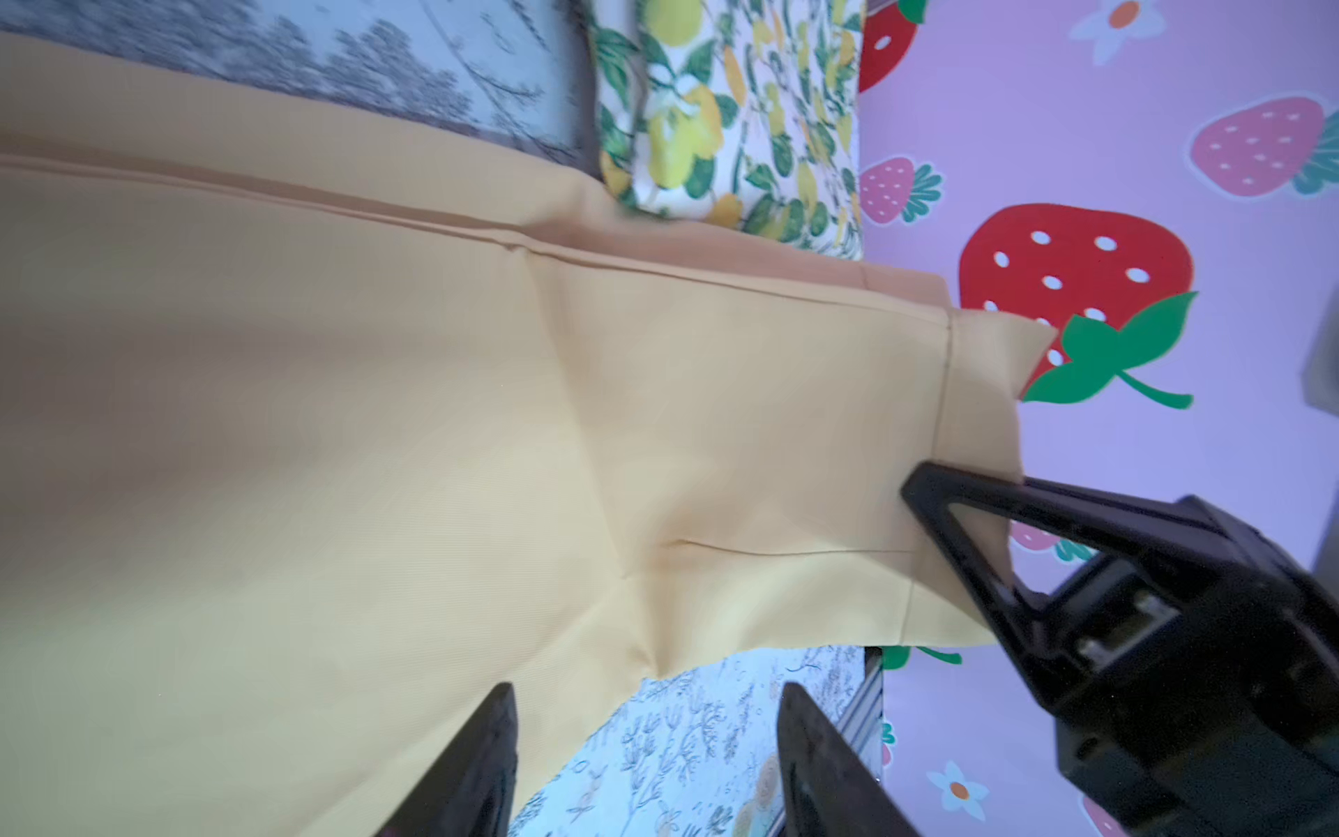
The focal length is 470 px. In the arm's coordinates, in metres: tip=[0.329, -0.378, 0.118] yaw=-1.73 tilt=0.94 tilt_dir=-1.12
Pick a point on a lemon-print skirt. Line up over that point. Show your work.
Lemon-print skirt: pixel (722, 79)
Where the gripper would land: (427, 605)
Offset right in the picture: about 0.085 m
Offset up in the picture: about 0.186 m
Picture right, in the arm's axes = (cos(yaw), sin(yaw)) = (cos(-1.73), sin(-1.73)) = (-0.159, -0.987)
Picture up, in the arm's axes = (-sin(yaw), cos(yaw)) = (0.987, -0.159)
Move = offset right * picture right + offset up * picture up = 0.085 * (-0.159, -0.987) + 0.186 * (0.987, -0.159) = (0.170, -0.113) m
Goal = tip + move = (0.329, -0.378) + (0.170, -0.113) = (0.499, -0.491) m
Length of the move = sqrt(0.170^2 + (-0.113)^2) = 0.204 m
Lined up already (within 0.02 m)? 0.204 >= 0.02, so no
